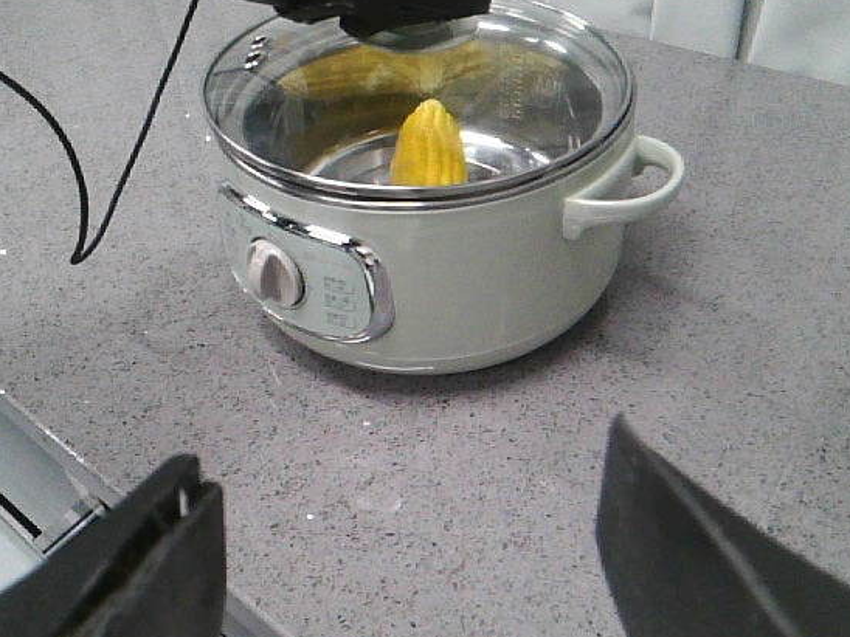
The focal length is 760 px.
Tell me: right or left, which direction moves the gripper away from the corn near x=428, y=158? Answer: left
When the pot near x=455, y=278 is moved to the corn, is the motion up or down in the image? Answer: up
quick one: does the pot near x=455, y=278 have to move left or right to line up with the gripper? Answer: left
